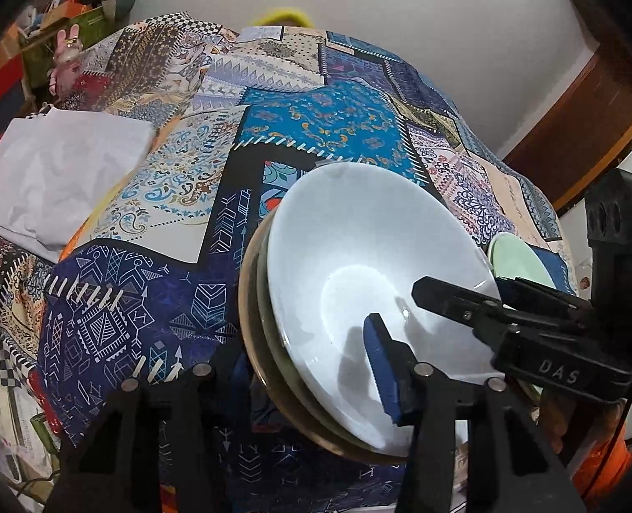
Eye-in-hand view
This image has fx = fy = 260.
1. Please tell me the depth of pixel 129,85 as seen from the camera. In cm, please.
around 40.8 cm
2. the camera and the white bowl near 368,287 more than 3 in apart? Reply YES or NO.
YES
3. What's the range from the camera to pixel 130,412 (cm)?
around 4.9 cm
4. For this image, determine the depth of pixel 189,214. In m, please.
around 0.166 m
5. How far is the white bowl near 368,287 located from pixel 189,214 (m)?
around 0.131 m
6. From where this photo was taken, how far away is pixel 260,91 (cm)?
around 37.5 cm
